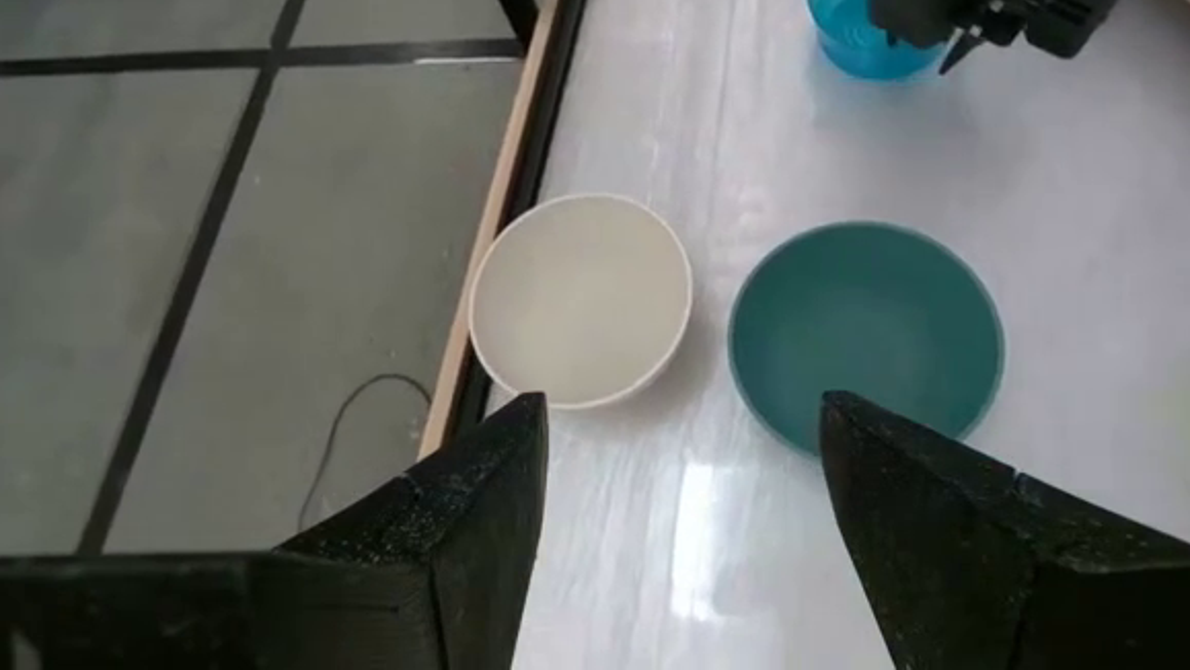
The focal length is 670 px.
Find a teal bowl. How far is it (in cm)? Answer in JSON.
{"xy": [866, 331], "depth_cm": 44.9}
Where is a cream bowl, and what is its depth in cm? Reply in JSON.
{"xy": [582, 301], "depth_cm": 49.4}
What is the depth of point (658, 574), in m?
0.44
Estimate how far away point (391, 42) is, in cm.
201.2
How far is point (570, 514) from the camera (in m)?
0.46
